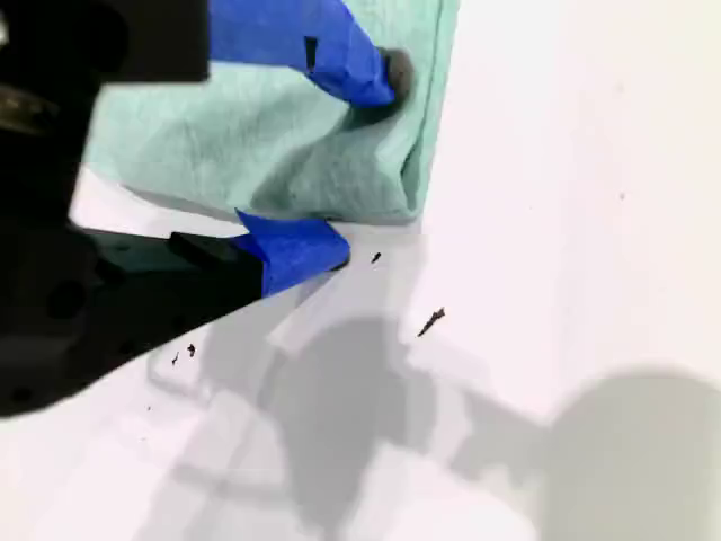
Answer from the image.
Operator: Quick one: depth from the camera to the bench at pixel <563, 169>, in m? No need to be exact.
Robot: 0.07 m
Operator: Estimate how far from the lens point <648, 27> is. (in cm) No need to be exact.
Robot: 7 cm
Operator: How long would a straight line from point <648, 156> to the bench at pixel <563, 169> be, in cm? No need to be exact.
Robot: 1 cm
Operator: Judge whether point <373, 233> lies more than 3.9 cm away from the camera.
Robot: yes
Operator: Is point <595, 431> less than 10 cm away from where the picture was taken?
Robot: yes
